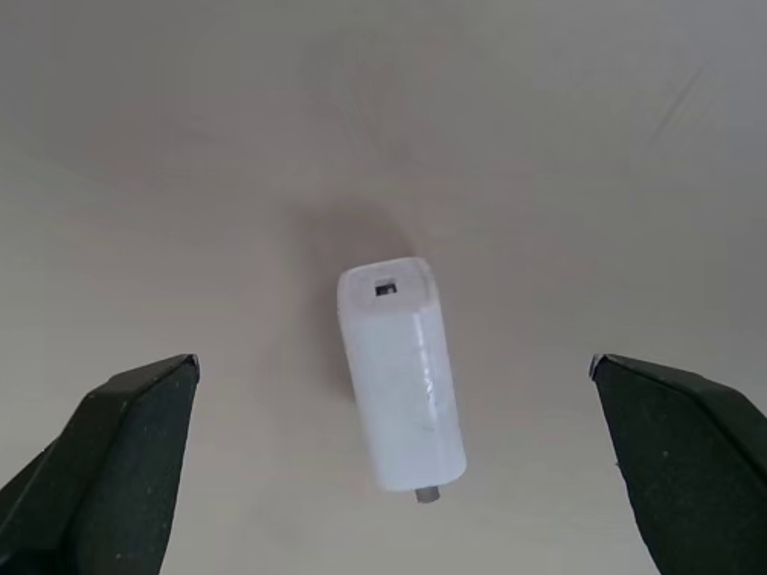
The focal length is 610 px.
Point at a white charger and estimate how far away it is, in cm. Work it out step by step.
Pixel: (398, 377)
Edges: (354, 390), (451, 373)
Apparent size = √((451 - 354)² + (390 - 373)²) = 98 px
True size ≈ 2.3 cm
Depth = focal length · true size / apparent size = 610 · 2.3 / 98 = 14.3 cm
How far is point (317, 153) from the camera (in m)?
0.139
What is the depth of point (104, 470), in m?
0.066
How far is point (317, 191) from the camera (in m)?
0.143
